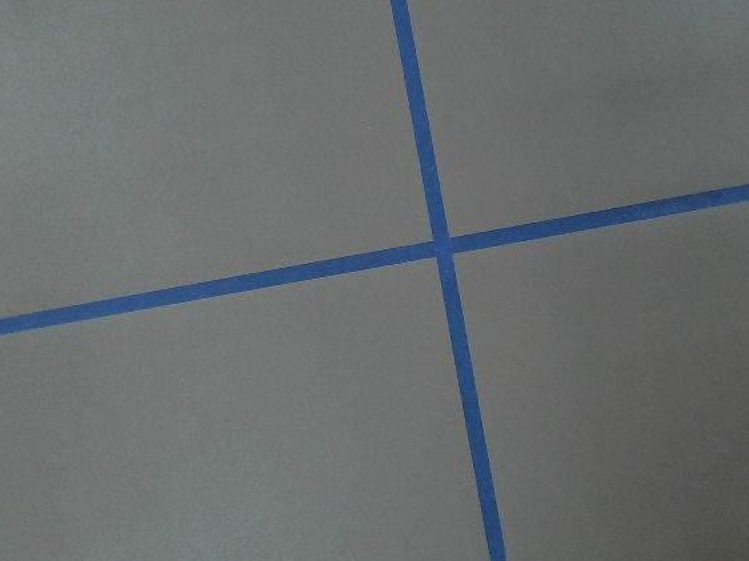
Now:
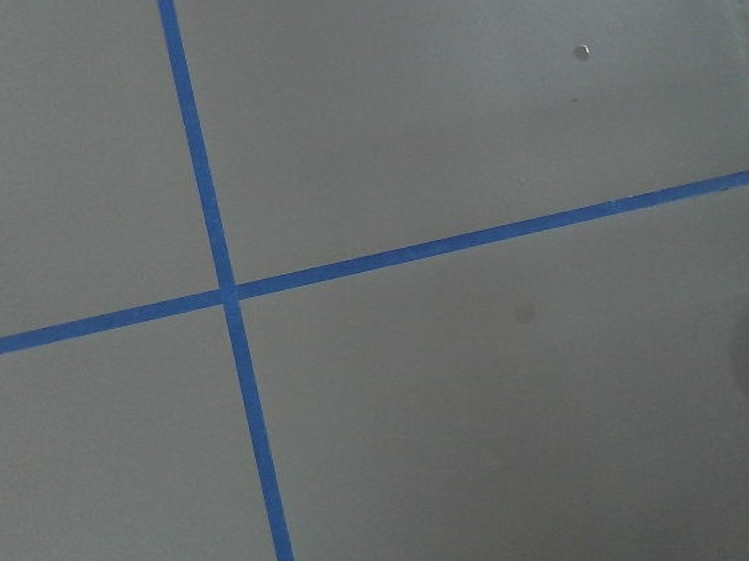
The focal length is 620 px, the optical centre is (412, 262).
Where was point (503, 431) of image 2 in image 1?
[737, 415]
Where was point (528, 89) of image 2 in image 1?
out of view
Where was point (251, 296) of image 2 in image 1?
[466, 250]
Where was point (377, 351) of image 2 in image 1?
[599, 317]
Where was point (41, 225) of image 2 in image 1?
[260, 169]
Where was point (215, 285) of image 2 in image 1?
[428, 237]
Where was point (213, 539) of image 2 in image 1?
[419, 498]
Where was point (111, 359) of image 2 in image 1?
[324, 307]
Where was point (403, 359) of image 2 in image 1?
[627, 328]
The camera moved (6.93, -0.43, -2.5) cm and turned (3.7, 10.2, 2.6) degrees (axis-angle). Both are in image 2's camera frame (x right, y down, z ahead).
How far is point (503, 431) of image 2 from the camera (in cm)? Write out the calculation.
Match in image 1: (737, 415)
Lens distortion: small
Without the rotation = (737, 415) rotated by (-3.7, -10.2, -2.6) degrees = (618, 434)
Parallax in x = 618 - 503 = 115 px
Pixels from centre = 618 - 412 = 206 px
Depth = (focal length * move right - pixels from centre * move ahead) / parallax = (620 * 6.93 - 206 * (-2.5)) / 115 = (4296.6 - (-515)) / 115 = 4811.6 / 115 = 41.8 cm
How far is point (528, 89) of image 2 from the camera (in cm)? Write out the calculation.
Match in image 1: out of view, so can't triangulate
Depth ≈ 43.6 cm
